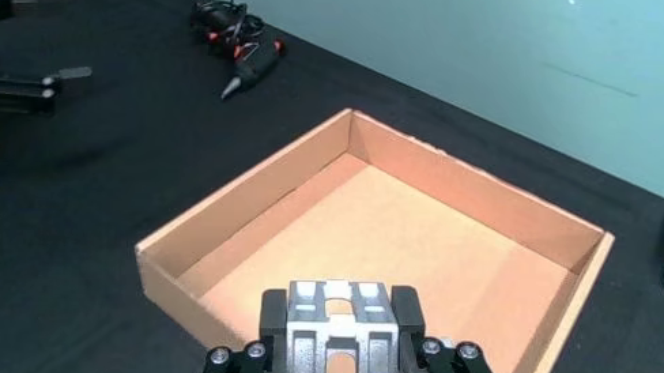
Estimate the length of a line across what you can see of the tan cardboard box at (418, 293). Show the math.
True size ≈ 20.4 cm
Endpoints: (211, 195), (555, 358)
Size in pixels = √((555 − 211)² + (358 − 195)²) = 381 px
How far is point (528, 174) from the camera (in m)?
0.431
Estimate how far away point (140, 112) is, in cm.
47.2
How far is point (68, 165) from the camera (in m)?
0.406
